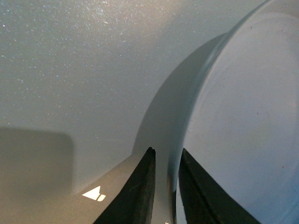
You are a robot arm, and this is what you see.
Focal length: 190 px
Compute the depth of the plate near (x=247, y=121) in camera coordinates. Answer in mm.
133 millimetres
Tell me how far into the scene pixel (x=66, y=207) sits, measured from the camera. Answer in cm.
9.9 centimetres
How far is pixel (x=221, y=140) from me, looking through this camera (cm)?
12.3 centimetres
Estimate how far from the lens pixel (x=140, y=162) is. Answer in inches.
3.3 inches
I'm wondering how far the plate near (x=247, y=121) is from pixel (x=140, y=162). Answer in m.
0.090 metres
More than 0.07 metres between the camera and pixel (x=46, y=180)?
yes
